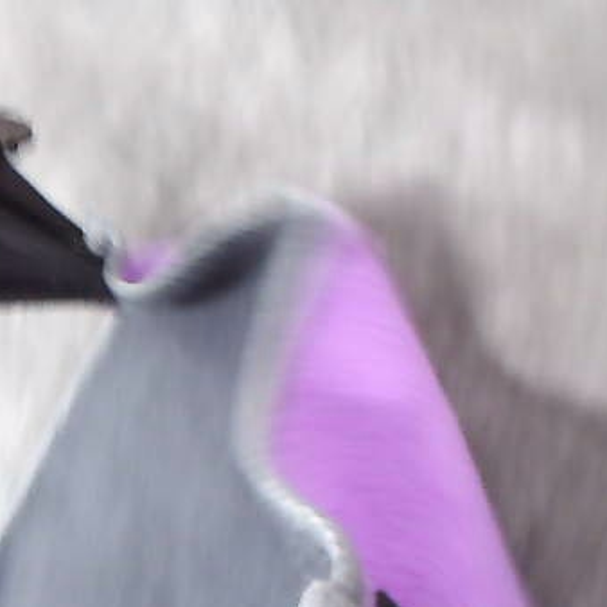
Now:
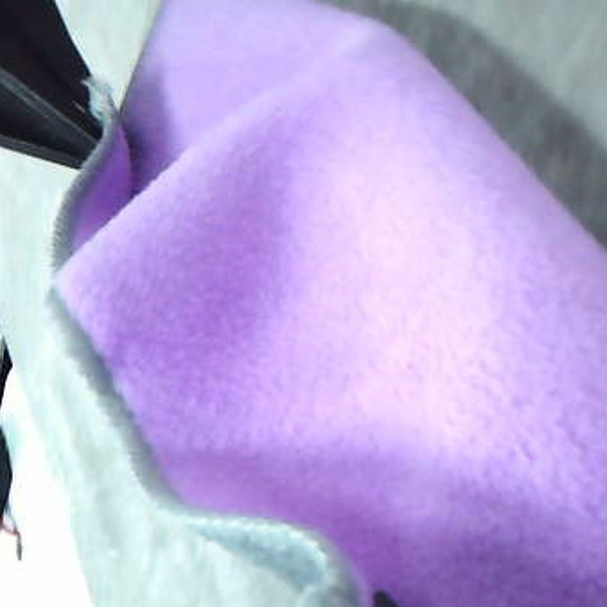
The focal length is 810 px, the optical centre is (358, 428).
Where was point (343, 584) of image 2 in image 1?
moved
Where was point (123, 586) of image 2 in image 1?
out of view
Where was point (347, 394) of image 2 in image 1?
out of view
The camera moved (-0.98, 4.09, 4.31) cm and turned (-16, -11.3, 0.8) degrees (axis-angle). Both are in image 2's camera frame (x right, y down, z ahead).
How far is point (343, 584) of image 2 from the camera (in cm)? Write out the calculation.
Same point in image 1: it moved, so can't triangulate
Depth ≈ 11.2 cm
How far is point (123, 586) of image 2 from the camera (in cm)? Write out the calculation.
Same point in image 1: out of view, so can't triangulate
Depth ≈ 35.1 cm
